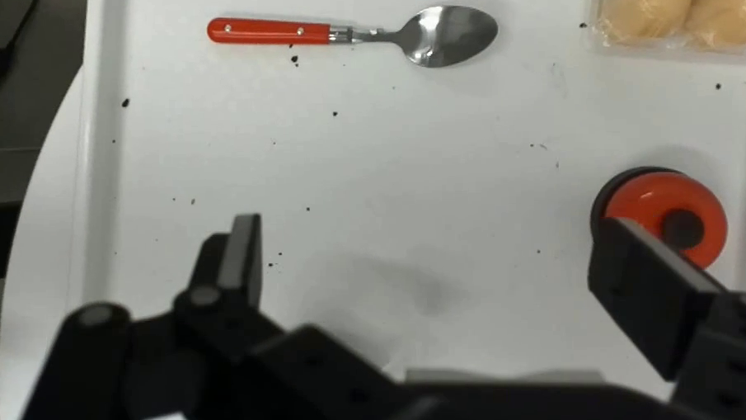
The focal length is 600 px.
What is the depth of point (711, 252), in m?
0.35
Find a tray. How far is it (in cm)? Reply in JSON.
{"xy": [421, 176], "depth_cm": 41.1}
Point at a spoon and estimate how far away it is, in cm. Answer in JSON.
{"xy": [451, 31], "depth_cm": 38.3}
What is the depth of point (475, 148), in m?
0.41
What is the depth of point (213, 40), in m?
0.43
